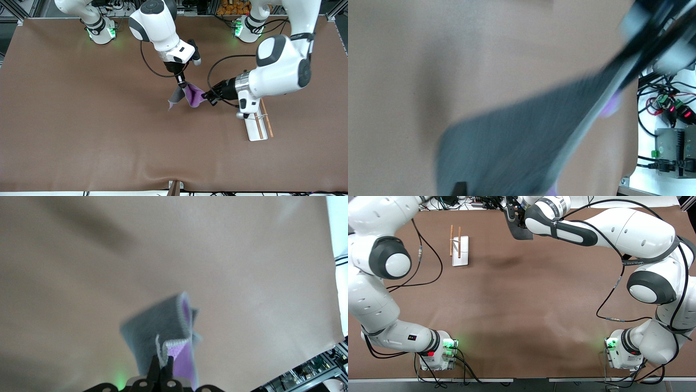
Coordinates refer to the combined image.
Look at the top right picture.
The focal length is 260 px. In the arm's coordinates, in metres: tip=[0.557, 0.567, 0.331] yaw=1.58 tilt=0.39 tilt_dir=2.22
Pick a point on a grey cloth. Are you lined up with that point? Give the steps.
Grey cloth: pixel (533, 140)
Going straight down, the gripper lands at: (484, 194)
Offset right in the picture ≈ 0.028 m
Offset up in the picture ≈ 0.034 m
Picture right, in the arm's axes = (cos(yaw), sin(yaw)) = (cos(1.58), sin(1.58)) = (-0.009, 1.000)
Picture up, in the arm's axes = (-sin(yaw), cos(yaw)) = (-1.000, -0.009)
Move = offset right × picture right + offset up × picture up = 0.028 × (-0.009, 1.000) + 0.034 × (-1.000, -0.009) = (-0.034, 0.028) m
New position = tip + move = (0.557, 0.567) + (-0.034, 0.028) = (0.523, 0.595) m
Length of the move = √((-0.034)² + 0.028²) = 0.044 m
Lined up (within 0.02 m)? 0.044 ≥ 0.02, so no
